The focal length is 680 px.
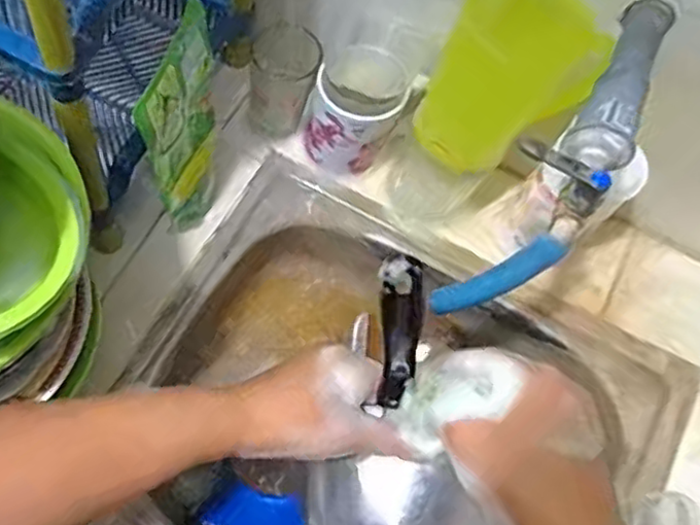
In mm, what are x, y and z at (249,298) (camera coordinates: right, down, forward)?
(-109, 37, 709)

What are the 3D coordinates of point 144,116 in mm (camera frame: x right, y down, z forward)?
(-148, -104, 471)

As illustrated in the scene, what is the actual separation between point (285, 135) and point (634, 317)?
0.365m

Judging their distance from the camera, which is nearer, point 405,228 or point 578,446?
point 578,446

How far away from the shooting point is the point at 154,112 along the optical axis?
479mm

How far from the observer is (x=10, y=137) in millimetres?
370

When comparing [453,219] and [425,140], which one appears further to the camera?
[453,219]

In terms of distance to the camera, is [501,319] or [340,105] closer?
[340,105]

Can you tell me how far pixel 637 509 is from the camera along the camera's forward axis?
606 mm

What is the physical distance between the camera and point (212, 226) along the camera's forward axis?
0.641 m

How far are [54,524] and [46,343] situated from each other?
15.1cm

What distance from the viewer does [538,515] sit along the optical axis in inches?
13.85

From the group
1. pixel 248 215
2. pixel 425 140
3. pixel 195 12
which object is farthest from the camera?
pixel 248 215

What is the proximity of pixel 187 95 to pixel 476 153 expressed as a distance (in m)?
0.232

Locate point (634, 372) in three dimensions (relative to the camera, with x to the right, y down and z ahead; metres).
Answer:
(0.243, 0.099, 0.673)

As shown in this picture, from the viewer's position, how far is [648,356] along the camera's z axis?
0.680 metres

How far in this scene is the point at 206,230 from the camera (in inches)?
25.14

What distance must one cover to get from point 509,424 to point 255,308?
1.265 feet

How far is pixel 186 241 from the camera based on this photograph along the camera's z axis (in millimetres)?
629

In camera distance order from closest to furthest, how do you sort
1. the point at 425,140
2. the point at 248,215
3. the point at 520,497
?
the point at 520,497 → the point at 425,140 → the point at 248,215

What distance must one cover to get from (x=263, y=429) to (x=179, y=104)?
0.877 feet

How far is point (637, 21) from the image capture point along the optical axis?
0.540 metres

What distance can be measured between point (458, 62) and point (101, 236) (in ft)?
1.073
